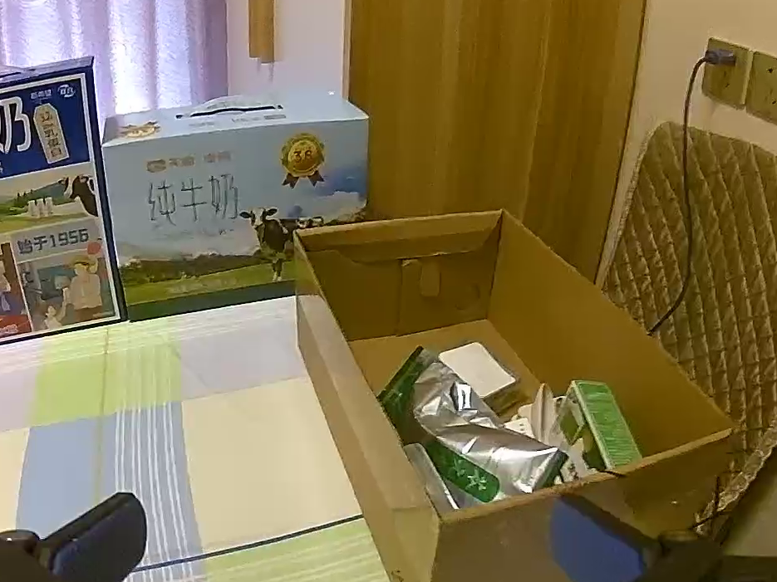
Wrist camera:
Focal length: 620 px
how wide is the cardboard box near <213, 190>, more than 650 mm?
Answer:
no
